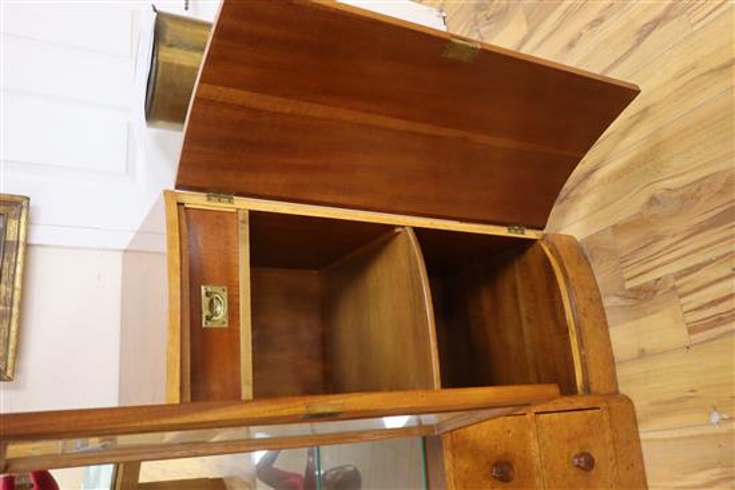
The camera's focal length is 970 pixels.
The distance from the camera to the wooden cabinet seen at (372, 305) comes out to 1.9 m.
